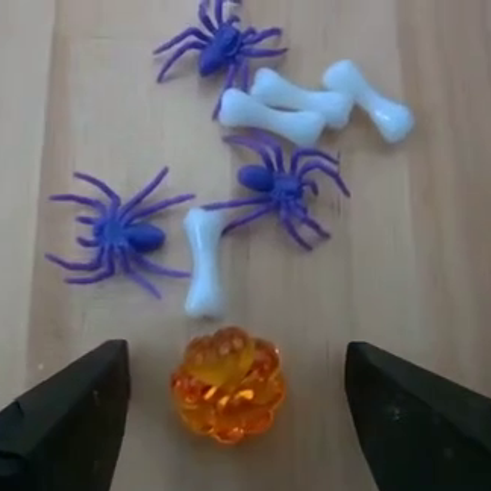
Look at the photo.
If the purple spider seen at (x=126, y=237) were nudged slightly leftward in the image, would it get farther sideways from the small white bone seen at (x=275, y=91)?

yes

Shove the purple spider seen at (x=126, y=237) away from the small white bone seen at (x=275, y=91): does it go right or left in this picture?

left

